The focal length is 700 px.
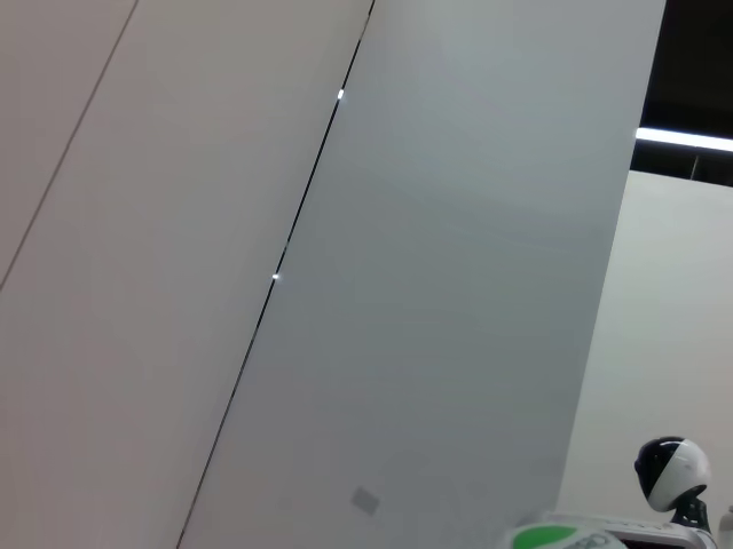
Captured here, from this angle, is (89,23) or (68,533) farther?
(68,533)

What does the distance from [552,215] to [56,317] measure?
0.578 metres

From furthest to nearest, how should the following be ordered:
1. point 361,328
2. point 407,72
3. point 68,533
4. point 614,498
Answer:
1. point 614,498
2. point 407,72
3. point 361,328
4. point 68,533

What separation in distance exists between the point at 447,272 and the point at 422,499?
270mm

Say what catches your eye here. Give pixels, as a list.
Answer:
- bottle cap (556, 535)

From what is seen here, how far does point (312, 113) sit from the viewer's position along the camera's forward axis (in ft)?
3.000

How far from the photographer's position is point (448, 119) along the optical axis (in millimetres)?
932

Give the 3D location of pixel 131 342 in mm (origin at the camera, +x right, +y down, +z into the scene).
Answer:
(-212, 61, 652)

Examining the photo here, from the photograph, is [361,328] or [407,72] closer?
[361,328]

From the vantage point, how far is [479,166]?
0.901 m

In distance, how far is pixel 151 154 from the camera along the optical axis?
0.623 metres

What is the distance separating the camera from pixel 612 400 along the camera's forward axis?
98.15 inches

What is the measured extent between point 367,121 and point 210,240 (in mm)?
324

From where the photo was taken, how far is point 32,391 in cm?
54.8

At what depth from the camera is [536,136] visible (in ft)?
2.949

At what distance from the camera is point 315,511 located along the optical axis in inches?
31.49

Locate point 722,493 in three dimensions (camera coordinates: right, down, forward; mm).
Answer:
(1185, 707, 2297)

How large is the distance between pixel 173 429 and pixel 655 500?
163.2cm
